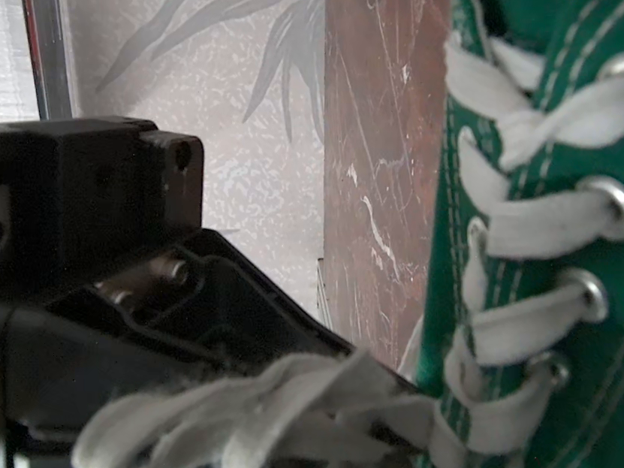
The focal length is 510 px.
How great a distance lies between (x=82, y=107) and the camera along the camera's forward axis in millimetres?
694

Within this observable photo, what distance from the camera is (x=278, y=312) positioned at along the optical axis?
5.24 inches

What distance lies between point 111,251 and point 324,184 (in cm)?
57.3

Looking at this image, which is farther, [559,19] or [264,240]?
[264,240]

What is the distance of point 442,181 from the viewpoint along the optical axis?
11.1 centimetres

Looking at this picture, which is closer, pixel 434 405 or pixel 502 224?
pixel 502 224

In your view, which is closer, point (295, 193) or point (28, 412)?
point (28, 412)

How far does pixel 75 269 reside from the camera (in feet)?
0.39

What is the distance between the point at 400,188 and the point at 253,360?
0.19m

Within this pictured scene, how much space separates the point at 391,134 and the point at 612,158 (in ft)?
0.84

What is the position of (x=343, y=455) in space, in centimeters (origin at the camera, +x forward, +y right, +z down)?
(9.3, 0.6, 3.6)

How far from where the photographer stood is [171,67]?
0.68m

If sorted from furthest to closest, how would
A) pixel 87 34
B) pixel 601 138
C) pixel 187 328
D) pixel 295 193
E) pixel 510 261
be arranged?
pixel 295 193
pixel 87 34
pixel 187 328
pixel 510 261
pixel 601 138

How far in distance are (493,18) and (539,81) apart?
2.0 cm

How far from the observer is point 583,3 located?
0.06m

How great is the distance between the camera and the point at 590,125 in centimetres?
6.4

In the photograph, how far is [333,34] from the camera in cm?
54.9

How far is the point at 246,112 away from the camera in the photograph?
71.4 centimetres

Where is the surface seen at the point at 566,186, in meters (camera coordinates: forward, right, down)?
(0.074, 0.038, -0.007)

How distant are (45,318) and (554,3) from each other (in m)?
0.10

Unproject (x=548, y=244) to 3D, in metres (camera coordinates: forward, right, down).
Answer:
(0.077, 0.036, 0.001)

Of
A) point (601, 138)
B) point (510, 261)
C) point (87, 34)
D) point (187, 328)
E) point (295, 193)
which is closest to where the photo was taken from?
point (601, 138)

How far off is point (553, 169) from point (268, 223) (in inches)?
28.31
